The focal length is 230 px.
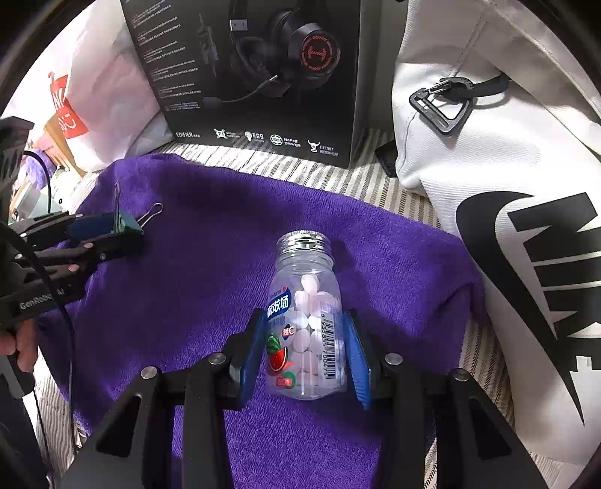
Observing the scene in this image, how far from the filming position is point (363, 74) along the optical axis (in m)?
0.119

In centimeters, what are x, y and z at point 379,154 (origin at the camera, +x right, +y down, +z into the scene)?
(6.9, -9.4, 19.0)

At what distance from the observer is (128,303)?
0.449ft

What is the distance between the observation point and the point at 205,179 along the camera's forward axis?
5.70 inches

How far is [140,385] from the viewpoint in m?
0.052

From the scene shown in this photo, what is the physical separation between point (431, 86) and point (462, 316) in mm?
126

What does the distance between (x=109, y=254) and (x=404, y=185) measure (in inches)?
8.43

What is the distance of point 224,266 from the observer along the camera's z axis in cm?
14.5

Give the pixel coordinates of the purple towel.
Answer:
[207, 282]

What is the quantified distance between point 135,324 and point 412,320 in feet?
0.605

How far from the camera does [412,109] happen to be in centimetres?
10.6

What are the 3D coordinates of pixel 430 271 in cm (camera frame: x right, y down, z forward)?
(6.6, 0.8, 11.0)

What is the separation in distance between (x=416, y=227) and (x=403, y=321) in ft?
0.171

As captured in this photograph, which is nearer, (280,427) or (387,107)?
(280,427)

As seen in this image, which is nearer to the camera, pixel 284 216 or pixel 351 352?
pixel 351 352

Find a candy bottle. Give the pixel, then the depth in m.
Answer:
[306,319], 0.092 m

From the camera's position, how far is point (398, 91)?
114 millimetres

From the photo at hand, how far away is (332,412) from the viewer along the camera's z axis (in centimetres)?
10.3

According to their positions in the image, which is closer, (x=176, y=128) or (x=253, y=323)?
(x=253, y=323)
